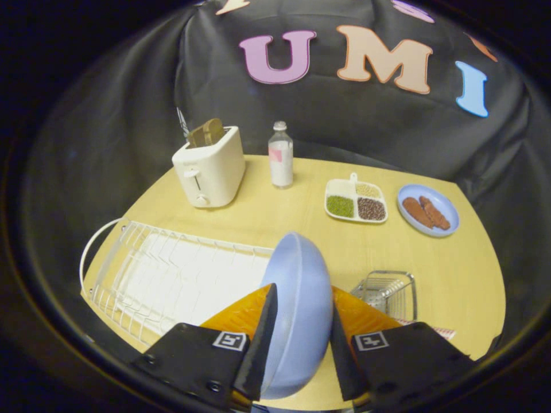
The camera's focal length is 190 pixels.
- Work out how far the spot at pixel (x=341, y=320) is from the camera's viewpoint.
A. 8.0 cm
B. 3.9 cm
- A
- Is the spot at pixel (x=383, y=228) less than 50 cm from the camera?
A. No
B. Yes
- B
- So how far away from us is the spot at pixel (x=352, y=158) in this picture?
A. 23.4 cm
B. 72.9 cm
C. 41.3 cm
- B
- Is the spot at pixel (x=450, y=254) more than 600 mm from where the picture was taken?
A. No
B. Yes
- A
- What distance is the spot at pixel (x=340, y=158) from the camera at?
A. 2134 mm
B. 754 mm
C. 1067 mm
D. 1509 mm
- B
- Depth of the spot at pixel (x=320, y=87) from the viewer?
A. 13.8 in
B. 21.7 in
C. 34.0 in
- B
